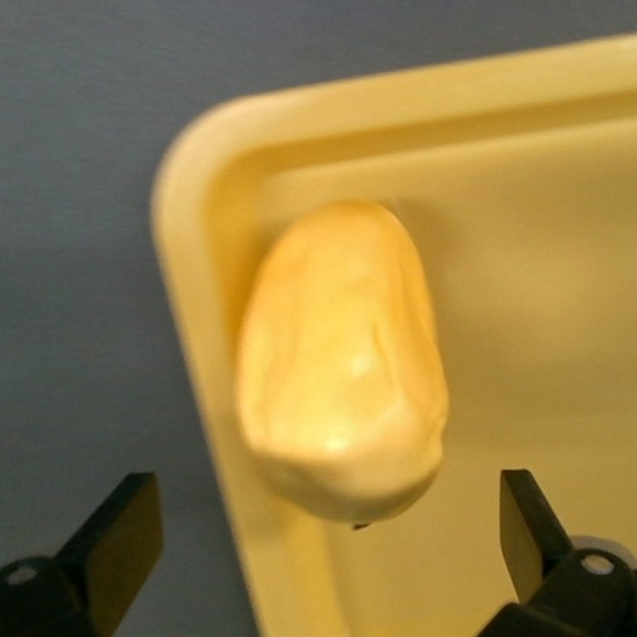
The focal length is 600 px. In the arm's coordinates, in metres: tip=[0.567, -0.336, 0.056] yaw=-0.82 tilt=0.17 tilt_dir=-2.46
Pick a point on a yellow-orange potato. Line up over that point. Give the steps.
Yellow-orange potato: at (343, 371)
Spot straight below the gripper: (333, 500)
Gap right in the picture ≈ 0.004 m
Gap up in the picture ≈ 0.038 m
Picture right, in the arm's axes = (cos(yaw), sin(yaw)) = (cos(-0.82), sin(-0.82)) = (0.682, -0.731)
Picture up, in the arm's axes = (-sin(yaw), cos(yaw)) = (0.731, 0.682)
Move = gap right × picture right + gap up × picture up = 0.004 × (0.682, -0.731) + 0.038 × (0.731, 0.682) = (0.031, 0.023) m
New position = tip + move = (0.567, -0.336) + (0.031, 0.023) = (0.598, -0.313) m
Length of the move = √(0.031² + 0.023²) = 0.039 m
Lined up before the move (within 0.02 m)? 0.039 ≥ 0.02, so no
